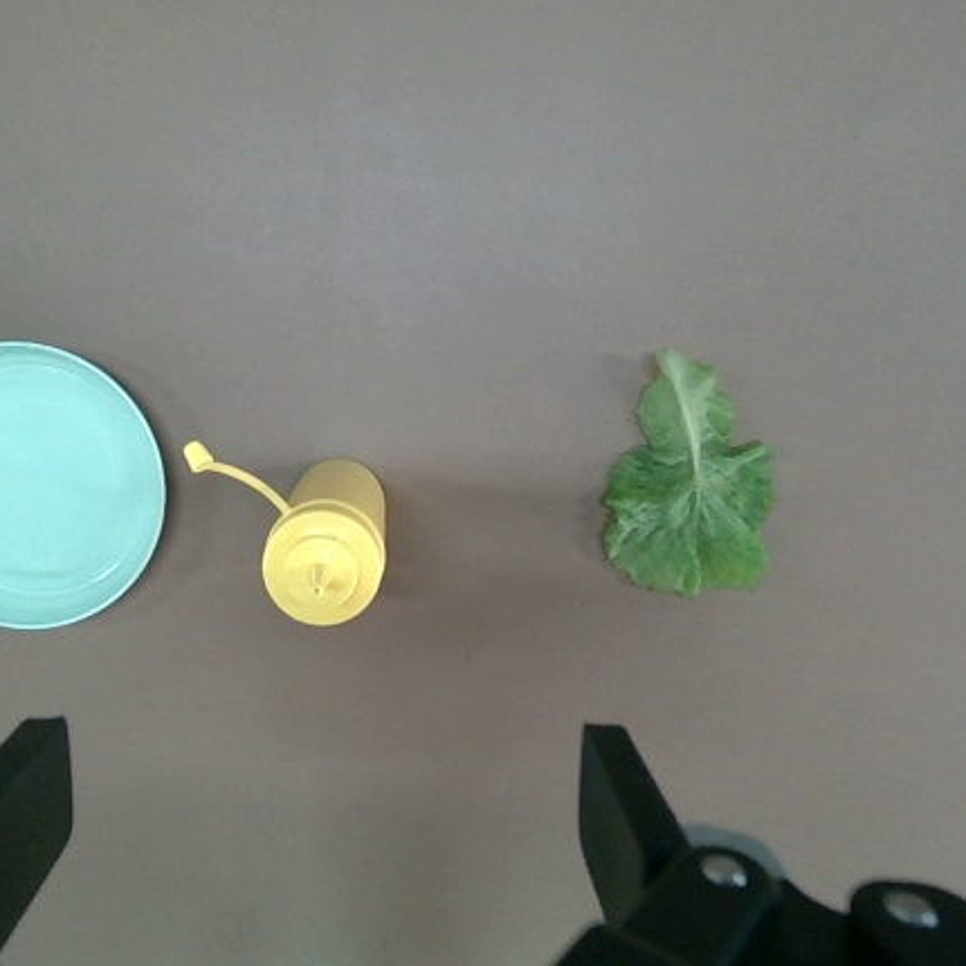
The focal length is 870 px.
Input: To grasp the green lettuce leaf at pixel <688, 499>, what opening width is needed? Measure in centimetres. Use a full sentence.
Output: The real width of the green lettuce leaf at pixel <688, 499> is roughly 10.6 centimetres.
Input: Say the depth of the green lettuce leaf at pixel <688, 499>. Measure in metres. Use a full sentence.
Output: The range from the camera to the green lettuce leaf at pixel <688, 499> is 0.585 metres.
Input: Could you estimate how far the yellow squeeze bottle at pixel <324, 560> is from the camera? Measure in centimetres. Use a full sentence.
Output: From the lens, the yellow squeeze bottle at pixel <324, 560> is about 44.5 centimetres away.
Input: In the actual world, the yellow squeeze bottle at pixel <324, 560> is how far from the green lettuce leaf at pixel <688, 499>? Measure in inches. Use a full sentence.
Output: The vector from the yellow squeeze bottle at pixel <324, 560> to the green lettuce leaf at pixel <688, 499> has a length of 10.8 inches.
